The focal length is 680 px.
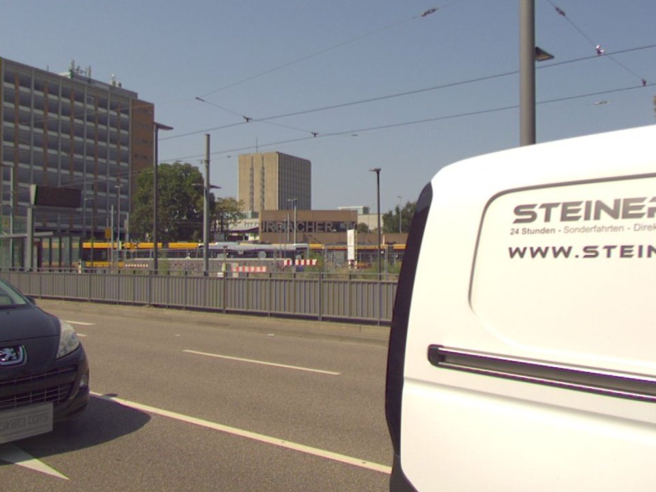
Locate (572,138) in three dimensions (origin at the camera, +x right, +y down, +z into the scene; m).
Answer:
(0.68, -0.29, 1.93)

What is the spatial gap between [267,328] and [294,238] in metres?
62.2

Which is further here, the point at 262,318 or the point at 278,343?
the point at 262,318

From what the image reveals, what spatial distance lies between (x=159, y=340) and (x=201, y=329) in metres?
2.27

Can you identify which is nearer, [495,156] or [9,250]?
[495,156]

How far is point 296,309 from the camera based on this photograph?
45.4ft

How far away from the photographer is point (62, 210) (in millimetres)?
22290

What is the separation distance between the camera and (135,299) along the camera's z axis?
17378 mm

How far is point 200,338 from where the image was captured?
12.6 metres

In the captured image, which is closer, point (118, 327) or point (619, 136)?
point (619, 136)

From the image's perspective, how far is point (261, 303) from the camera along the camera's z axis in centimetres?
1449

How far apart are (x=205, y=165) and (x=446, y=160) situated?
30.3 m

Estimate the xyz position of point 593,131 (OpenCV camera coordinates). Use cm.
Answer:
(73, -31, 191)

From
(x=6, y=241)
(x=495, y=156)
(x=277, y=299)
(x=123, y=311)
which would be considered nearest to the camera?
(x=495, y=156)

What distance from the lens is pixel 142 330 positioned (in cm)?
1439

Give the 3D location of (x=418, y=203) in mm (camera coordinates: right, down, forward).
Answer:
(281, -131, 2165)

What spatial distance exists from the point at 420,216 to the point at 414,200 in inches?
2.3

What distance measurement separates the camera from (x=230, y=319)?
49.1ft

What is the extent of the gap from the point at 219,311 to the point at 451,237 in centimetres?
1371

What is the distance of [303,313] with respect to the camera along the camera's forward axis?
1374cm

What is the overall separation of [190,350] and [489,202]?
952cm

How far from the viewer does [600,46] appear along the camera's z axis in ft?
6.14

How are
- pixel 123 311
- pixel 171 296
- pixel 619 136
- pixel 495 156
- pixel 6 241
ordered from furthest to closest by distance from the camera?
pixel 6 241, pixel 123 311, pixel 171 296, pixel 495 156, pixel 619 136
